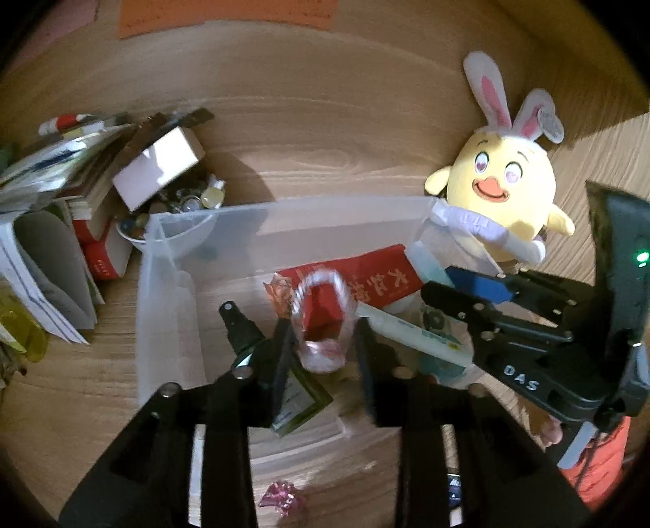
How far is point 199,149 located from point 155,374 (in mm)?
189

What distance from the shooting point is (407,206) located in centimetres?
22.1

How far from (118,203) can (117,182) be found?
0.092ft

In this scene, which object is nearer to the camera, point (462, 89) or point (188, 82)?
point (188, 82)

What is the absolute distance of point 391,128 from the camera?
0.261 meters

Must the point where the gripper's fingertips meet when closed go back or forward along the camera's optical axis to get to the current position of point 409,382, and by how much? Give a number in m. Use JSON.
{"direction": "back", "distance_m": 0.059}

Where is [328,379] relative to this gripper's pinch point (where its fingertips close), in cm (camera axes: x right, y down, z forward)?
(0.2, 4.1, 2.0)

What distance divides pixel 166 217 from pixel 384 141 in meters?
0.252

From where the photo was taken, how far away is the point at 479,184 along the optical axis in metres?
0.244

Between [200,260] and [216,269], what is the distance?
0.018 metres

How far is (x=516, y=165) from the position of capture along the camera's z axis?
0.204m

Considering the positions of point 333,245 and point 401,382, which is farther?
point 333,245

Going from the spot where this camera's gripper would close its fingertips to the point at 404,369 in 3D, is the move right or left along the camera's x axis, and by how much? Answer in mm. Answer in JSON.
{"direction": "right", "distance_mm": 28}

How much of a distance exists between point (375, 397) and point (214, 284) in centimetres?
17.4

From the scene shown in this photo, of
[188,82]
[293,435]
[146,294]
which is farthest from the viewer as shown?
[188,82]

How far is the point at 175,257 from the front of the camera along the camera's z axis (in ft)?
0.550

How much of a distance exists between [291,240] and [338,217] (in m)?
0.042

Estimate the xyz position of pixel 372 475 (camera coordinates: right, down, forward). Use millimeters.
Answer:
(33, 145, 122)

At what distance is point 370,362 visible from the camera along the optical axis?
0.085 m

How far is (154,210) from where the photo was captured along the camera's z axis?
16.4 centimetres

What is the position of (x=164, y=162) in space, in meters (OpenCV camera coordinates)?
(-0.120, -0.076, 0.148)

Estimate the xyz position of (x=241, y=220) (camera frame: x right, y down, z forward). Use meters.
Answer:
(-0.059, -0.030, 0.169)

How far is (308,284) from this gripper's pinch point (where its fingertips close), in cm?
3.4

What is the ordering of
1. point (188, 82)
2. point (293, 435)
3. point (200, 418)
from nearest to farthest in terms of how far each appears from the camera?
point (200, 418) → point (293, 435) → point (188, 82)

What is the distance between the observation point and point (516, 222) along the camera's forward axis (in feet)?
0.716

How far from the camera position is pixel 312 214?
0.618 feet
